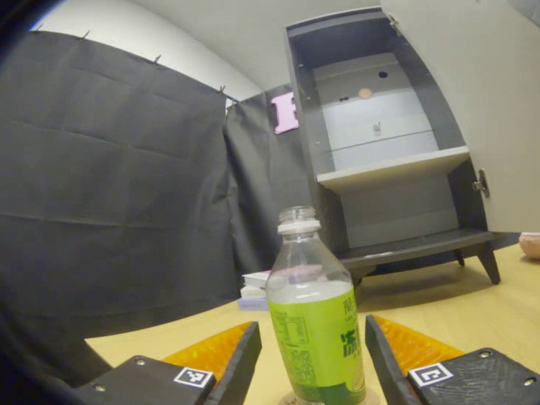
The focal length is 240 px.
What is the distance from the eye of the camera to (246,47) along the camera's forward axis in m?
2.36

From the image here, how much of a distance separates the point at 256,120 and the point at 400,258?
135.6 centimetres

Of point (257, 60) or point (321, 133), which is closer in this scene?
point (321, 133)

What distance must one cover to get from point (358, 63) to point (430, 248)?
890mm

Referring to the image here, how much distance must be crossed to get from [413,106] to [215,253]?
3.841 ft

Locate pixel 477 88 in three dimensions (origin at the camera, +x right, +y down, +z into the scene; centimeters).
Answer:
(34.5, -22.7, 24.1)

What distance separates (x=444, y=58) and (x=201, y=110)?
143.1 cm

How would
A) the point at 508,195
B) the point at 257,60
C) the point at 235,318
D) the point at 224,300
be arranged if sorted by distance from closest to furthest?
the point at 508,195
the point at 235,318
the point at 224,300
the point at 257,60

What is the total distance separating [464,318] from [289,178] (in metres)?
1.08

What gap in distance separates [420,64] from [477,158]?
1.306 feet

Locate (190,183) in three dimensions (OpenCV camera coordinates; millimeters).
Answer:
(-425, -108, 1211)

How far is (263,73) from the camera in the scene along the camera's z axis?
9.813 ft

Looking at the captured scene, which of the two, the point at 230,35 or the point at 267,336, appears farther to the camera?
the point at 230,35

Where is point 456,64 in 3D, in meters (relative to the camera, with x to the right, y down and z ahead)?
(0.346, -0.308, 0.273)

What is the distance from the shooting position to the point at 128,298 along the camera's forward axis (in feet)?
2.49

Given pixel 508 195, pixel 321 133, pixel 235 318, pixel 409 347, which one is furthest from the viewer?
pixel 321 133

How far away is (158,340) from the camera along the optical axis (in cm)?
39.6

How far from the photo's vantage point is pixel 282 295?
132 millimetres

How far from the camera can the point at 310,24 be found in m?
0.62

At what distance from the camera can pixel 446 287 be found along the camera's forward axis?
42.4 centimetres

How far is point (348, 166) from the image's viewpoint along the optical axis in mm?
766

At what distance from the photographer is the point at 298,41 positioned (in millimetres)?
674

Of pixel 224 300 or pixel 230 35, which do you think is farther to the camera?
pixel 230 35
